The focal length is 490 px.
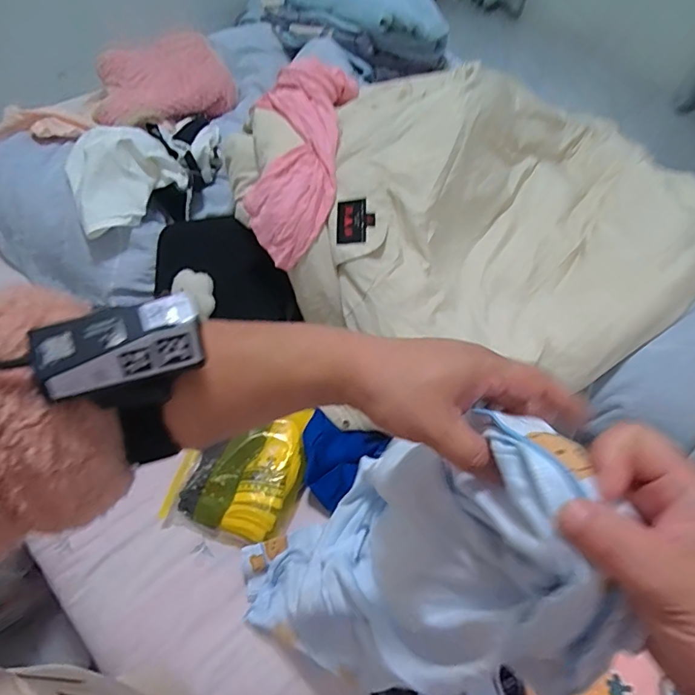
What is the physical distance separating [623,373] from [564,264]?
0.618 feet

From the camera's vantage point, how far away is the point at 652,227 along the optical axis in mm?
727

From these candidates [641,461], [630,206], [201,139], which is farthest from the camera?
[201,139]

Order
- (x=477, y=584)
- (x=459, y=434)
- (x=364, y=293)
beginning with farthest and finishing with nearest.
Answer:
(x=364, y=293), (x=477, y=584), (x=459, y=434)

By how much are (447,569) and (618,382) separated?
518 mm

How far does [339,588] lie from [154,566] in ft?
1.17

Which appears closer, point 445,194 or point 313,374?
point 313,374

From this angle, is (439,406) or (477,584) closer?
(439,406)

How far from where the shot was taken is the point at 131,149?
82.9 cm

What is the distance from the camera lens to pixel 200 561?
2.413 ft

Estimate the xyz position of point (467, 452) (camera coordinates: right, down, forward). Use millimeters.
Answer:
(64, 56, 259)

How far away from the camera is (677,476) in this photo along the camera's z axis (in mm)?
208

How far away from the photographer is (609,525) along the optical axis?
192 mm

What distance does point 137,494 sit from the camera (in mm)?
750

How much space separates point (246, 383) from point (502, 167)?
26.29 inches

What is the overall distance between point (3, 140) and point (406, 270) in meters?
0.88

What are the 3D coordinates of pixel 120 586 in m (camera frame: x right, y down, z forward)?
(-0.335, 0.352, 0.716)

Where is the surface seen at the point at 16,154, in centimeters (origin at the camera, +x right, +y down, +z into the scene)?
(-63.1, -36.8, 92.7)

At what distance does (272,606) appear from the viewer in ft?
2.23

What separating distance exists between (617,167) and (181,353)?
857mm

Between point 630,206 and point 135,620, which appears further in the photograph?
point 630,206

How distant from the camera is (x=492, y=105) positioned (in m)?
0.77

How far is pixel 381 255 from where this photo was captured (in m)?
0.68
